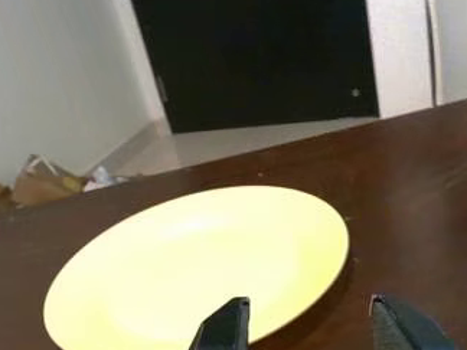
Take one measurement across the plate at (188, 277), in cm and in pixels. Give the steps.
Real span ≈ 21.2 cm
Edges: (45, 322), (345, 229)
Apparent span = √((345 - 45)² + (322 - 229)²) = 314 px
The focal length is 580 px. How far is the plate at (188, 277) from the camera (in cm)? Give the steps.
Depth = focal length × real span / apparent span = 580 × 21.2 / 314 = 39.2 cm
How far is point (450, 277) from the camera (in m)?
0.35
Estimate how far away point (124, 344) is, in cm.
36.1
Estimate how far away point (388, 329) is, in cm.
9.7
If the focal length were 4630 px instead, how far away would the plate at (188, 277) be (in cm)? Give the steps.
Depth = focal length × real span / apparent span = 4630 × 21.2 / 314 = 312.6 cm
